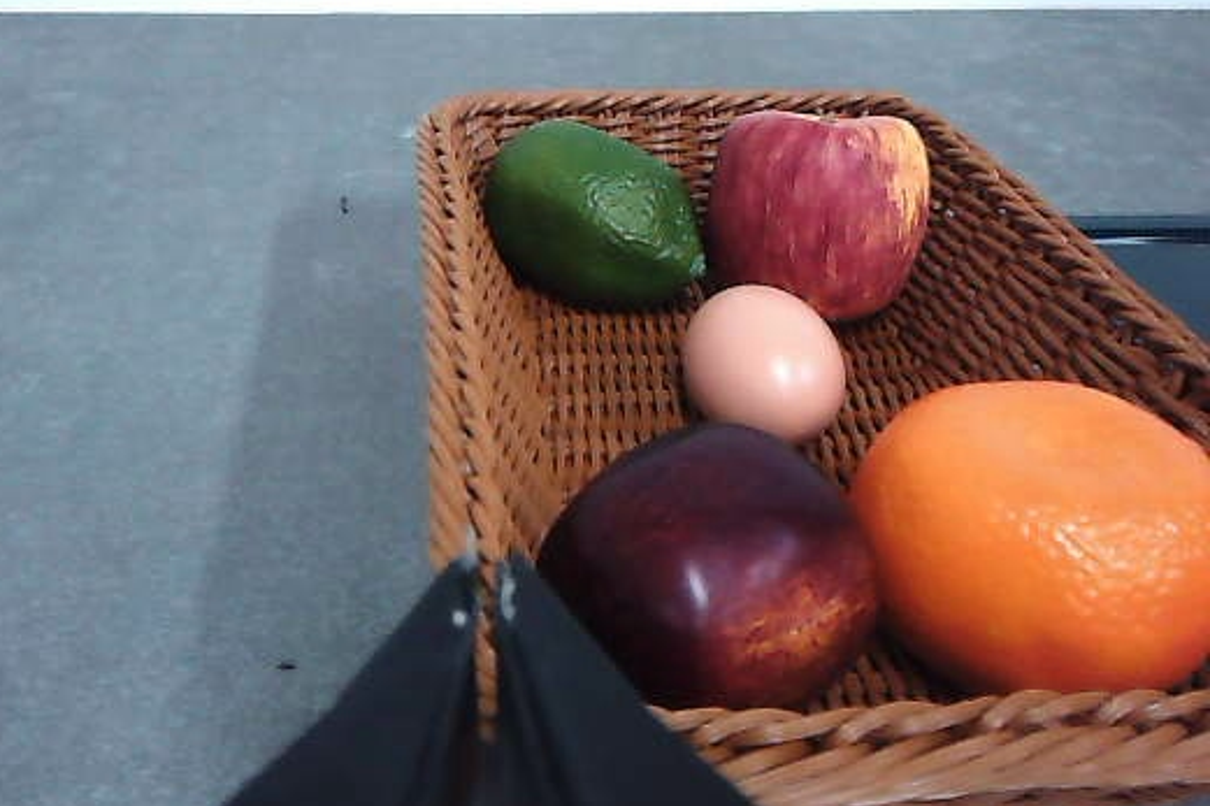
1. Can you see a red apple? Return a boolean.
True
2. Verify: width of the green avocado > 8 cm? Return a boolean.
False
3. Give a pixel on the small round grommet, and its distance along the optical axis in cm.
No small round grommet in view
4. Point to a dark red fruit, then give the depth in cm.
(718, 565), 19.6 cm
